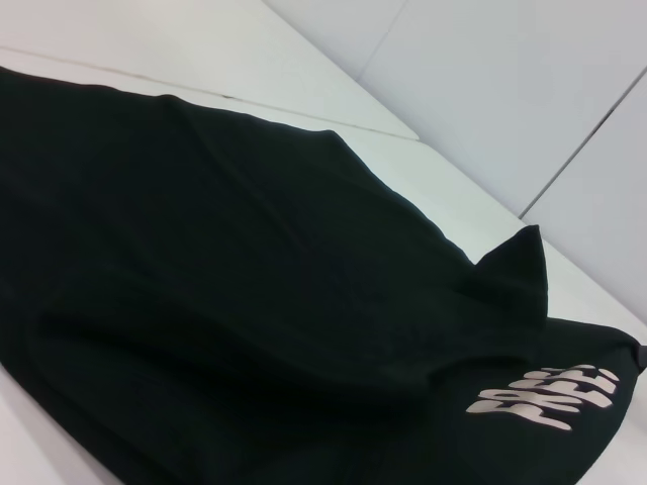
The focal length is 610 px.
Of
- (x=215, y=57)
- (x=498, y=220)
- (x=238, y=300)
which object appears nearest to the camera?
(x=238, y=300)

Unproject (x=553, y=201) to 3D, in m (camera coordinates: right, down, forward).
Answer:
(0.347, -0.066, 0.910)

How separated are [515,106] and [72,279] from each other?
2.618ft

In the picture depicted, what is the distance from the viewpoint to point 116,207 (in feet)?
1.164

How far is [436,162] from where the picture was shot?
92.7 centimetres

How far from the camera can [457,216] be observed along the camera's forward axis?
75.2cm

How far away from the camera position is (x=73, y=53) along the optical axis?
1.636 feet

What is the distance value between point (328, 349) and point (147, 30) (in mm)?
455

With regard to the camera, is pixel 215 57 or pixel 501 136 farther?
pixel 501 136

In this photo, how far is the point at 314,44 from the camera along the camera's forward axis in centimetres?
111.9

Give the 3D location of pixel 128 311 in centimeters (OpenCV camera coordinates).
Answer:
(-8.7, 3.0, 28.5)

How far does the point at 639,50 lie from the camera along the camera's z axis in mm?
835

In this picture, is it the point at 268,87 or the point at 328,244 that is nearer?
the point at 328,244

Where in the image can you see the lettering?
[546,397]

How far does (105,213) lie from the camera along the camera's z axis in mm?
343

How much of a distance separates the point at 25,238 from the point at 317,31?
2.997 ft

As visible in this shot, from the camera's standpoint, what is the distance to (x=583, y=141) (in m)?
0.883

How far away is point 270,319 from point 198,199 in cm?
11.3
